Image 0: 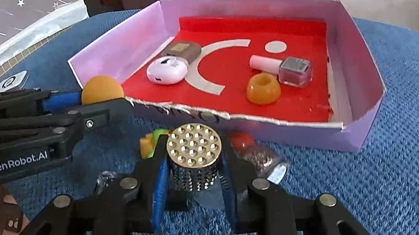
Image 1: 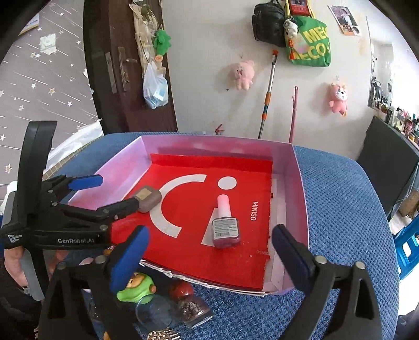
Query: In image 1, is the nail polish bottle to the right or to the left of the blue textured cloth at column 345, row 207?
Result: Left.
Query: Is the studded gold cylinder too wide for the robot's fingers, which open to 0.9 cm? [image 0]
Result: Yes.
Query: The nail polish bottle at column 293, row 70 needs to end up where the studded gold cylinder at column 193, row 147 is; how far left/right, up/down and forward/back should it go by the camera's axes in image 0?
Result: 10.9 cm to the left, 4.4 cm down and 12.7 cm back.
